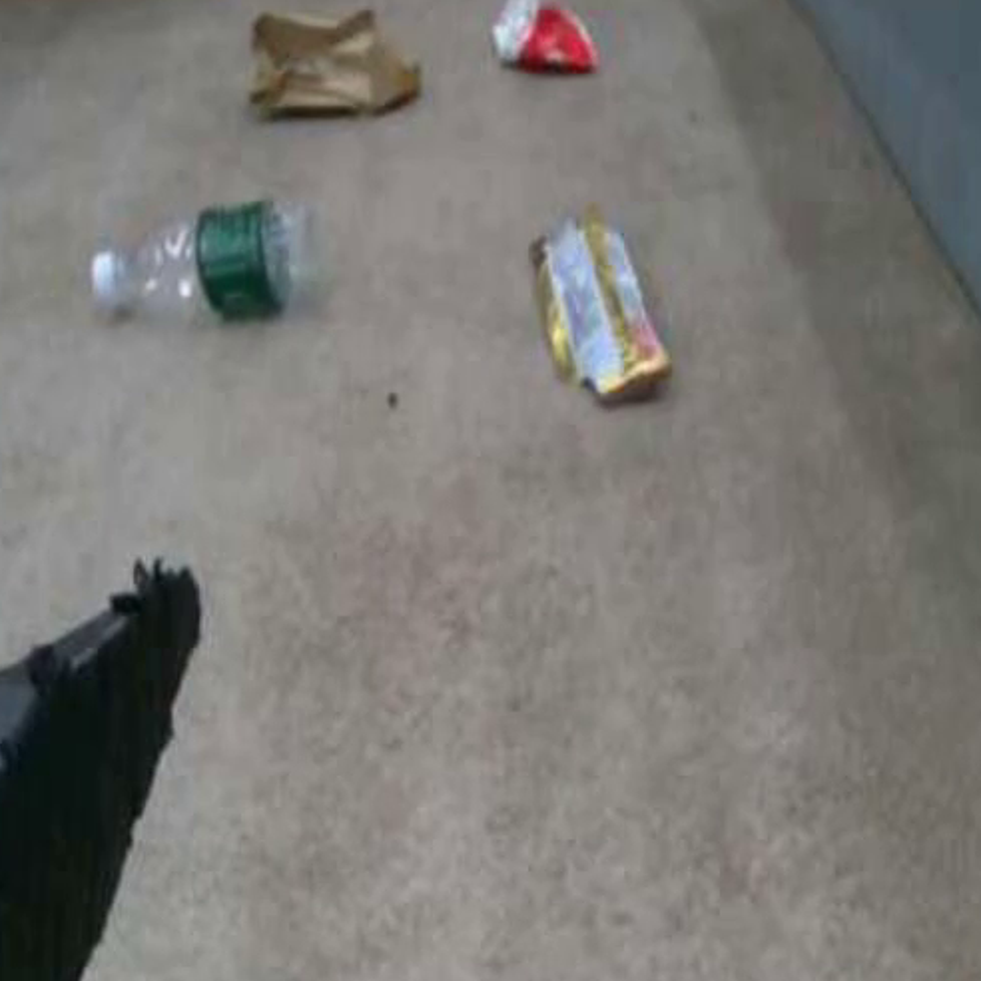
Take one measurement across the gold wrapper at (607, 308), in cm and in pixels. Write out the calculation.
Real size: about 7.0 cm
Opposite edges: (547, 332), (640, 296)
Apparent size = sqrt((640 - 547)^2 + (332 - 296)^2) = 100 px
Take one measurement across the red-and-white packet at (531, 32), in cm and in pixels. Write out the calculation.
Real size: about 9.0 cm
Opposite edges: (499, 57), (565, 8)
Apparent size = sqrt((565 - 499)^2 + (57 - 8)^2) = 82 px
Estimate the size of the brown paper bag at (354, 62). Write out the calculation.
Real size: about 15.9 cm
Opposite edges: (256, 66), (408, 60)
Apparent size = sqrt((408 - 256)^2 + (66 - 60)^2) = 152 px
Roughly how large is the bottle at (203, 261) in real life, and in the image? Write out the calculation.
Real size: about 17.2 cm
Opposite edges: (92, 267), (311, 257)
Apparent size = sqrt((311 - 92)^2 + (267 - 257)^2) = 219 px
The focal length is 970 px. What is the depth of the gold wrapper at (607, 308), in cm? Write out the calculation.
Depth = focal length * real size / apparent size = 970 * 7.0 / 100 = 67.9 cm
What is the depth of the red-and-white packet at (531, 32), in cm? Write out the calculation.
Depth = focal length * real size / apparent size = 970 * 9.0 / 82 = 106.5 cm
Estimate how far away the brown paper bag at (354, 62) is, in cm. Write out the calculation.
Depth = focal length * real size / apparent size = 970 * 15.9 / 152 = 101.5 cm
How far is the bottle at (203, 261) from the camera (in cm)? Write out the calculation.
Depth = focal length * real size / apparent size = 970 * 17.2 / 219 = 76.2 cm
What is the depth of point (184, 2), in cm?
134.0
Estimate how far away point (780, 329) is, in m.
0.717
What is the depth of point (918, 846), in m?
0.439
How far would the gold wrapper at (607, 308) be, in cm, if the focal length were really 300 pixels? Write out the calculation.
Depth = focal length * real size / apparent size = 300 * 7.0 / 100 = 21.0 cm
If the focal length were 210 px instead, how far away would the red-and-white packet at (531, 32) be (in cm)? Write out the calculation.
Depth = focal length * real size / apparent size = 210 * 9.0 / 82 = 23.0 cm
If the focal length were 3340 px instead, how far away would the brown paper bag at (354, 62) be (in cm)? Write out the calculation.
Depth = focal length * real size / apparent size = 3340 * 15.9 / 152 = 349.4 cm
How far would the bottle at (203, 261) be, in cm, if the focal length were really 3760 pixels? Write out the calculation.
Depth = focal length * real size / apparent size = 3760 * 17.2 / 219 = 295.3 cm
